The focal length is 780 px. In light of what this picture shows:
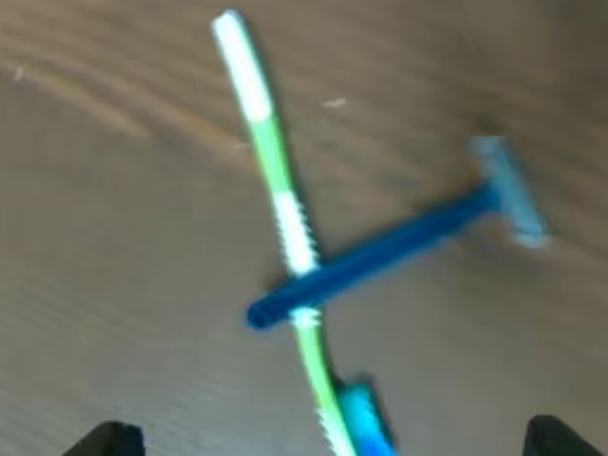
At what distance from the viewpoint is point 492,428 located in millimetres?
288

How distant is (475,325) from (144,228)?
0.14 m

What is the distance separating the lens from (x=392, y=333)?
298 millimetres

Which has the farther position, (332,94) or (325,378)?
(332,94)

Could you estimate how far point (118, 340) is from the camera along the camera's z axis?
0.31 metres

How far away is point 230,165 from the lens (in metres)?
0.32

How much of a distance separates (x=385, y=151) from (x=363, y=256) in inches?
1.73

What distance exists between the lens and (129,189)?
0.32 m

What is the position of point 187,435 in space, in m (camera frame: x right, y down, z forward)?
(-0.044, 0.078, 0.298)

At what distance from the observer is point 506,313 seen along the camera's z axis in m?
0.29

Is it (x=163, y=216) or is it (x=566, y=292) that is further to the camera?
(x=163, y=216)

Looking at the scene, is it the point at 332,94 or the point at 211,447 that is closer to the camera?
the point at 211,447

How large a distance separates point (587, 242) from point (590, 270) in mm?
11

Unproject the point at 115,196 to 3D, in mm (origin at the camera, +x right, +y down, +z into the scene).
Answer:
(-77, -13, 319)

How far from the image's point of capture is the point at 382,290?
0.986ft

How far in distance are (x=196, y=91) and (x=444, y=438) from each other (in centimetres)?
16.9

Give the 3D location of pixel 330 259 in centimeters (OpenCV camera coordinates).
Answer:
(1.0, 1.2, 30.4)

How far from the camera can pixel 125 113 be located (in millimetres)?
325

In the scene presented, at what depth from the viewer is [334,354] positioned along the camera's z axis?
0.979ft

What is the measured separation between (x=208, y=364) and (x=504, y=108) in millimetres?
154

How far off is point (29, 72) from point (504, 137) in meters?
0.20
